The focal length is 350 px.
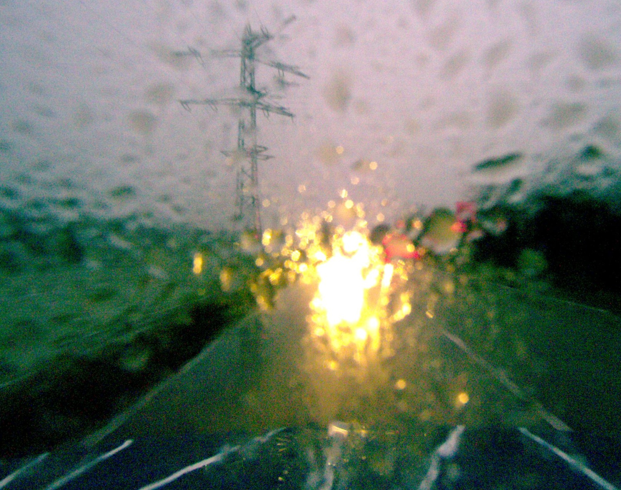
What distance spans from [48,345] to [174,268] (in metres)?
53.7

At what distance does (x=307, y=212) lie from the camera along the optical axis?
2614 millimetres

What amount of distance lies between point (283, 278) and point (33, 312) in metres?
18.5

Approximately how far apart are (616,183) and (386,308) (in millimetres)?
15019

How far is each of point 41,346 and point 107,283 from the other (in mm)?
29083

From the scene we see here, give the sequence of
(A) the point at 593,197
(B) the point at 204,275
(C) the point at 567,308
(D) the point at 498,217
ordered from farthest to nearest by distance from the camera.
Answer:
(B) the point at 204,275, (D) the point at 498,217, (A) the point at 593,197, (C) the point at 567,308

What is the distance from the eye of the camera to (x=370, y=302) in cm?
1032

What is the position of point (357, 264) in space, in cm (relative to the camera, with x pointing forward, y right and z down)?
(2445, 342, 135)

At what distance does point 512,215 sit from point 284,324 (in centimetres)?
1972

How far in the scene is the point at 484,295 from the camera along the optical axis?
1090 cm

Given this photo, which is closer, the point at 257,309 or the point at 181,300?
the point at 257,309

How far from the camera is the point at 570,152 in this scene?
1597cm

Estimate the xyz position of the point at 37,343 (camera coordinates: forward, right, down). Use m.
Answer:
(16.81, -11.89, 4.37)

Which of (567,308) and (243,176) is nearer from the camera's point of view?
(567,308)

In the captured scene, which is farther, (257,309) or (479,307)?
(257,309)

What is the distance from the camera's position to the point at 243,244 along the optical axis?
152 ft

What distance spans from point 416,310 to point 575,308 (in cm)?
391

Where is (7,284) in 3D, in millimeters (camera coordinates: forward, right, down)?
(43962, -34191, 4591)

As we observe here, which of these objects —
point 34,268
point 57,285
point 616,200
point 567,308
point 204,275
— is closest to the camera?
point 567,308

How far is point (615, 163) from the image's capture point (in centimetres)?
1280

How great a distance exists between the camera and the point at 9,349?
16011mm

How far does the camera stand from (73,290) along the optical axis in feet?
123

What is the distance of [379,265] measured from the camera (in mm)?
29351
